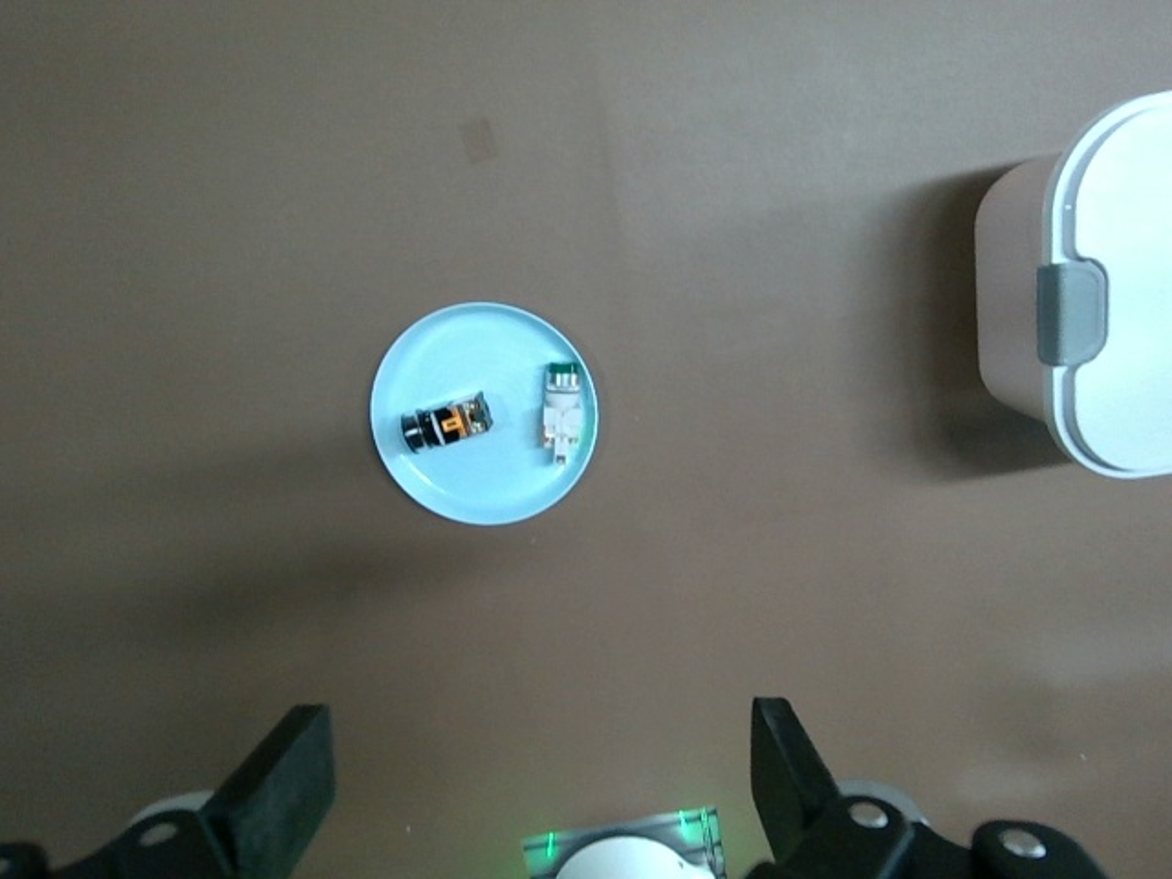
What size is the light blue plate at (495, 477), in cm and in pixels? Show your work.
Physical span ≈ 18.7 cm
Edges: (370, 413), (597, 413)
Apparent span = 597 - 370 = 227 px
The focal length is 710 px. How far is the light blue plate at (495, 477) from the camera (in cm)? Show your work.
Depth = focal length · physical span / apparent span = 710 · 18.7 / 227 = 58.5 cm
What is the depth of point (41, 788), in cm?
66.8
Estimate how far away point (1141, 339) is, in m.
0.446
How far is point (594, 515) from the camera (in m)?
0.624
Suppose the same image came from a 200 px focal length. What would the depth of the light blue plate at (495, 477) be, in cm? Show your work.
Depth = focal length · physical span / apparent span = 200 · 18.7 / 227 = 16.5 cm
